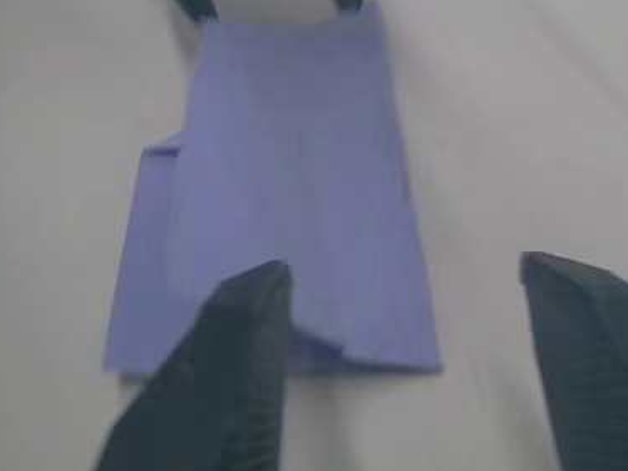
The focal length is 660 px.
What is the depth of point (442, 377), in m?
0.153
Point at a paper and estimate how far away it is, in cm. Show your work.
Position in the image: (290, 176)
Endpoints: (136, 195), (407, 187)
Size in pixels = sqrt((407 - 136)**2 + (195 - 187)**2) = 271 px
Actual size ~ 7.3 cm
Distance from the camera = focal length * actual size / size in pixels = 660 * 7.3 / 271 = 17.8 cm
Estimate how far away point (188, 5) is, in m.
0.201
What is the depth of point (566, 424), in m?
0.082
